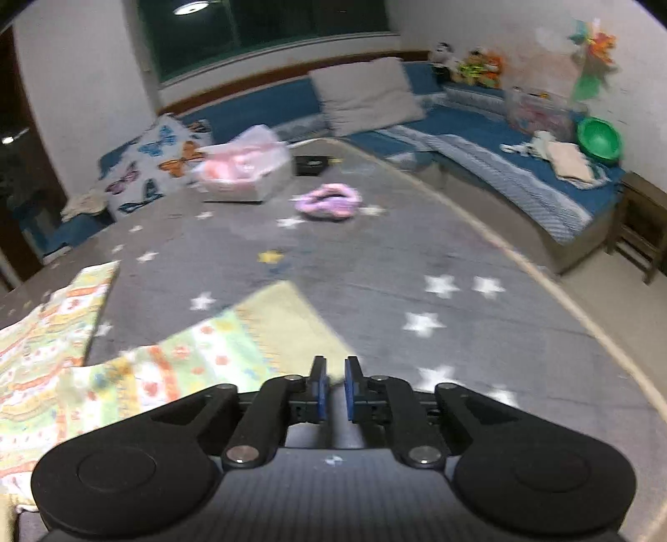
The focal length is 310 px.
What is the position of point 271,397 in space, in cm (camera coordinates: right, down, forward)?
(-1.8, 3.1, 8.3)

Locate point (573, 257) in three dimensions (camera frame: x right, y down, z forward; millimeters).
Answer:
(960, -130, 969)

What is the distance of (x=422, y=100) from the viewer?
170.7 centimetres

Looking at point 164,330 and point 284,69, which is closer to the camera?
point 164,330

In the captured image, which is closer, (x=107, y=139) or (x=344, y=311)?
(x=344, y=311)

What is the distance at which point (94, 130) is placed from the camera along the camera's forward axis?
127.4 centimetres

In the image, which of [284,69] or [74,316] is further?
[284,69]

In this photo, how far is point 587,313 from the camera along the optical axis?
17.3 cm

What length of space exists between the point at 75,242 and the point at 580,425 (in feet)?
5.121

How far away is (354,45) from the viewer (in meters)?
1.962

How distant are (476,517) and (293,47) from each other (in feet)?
8.634

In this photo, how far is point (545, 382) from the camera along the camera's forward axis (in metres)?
0.148

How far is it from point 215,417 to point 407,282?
183 mm

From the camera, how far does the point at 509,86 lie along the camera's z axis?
4.505ft

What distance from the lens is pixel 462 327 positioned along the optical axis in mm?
191

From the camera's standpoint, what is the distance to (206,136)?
1418 mm

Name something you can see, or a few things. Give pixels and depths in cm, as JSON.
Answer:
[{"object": "purple scrunchie", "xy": [329, 202], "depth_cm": 30.2}, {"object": "blue sofa", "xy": [500, 138], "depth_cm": 121.1}, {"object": "pink tissue pack", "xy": [246, 171], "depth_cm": 34.9}]

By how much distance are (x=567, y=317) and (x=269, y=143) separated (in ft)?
1.251
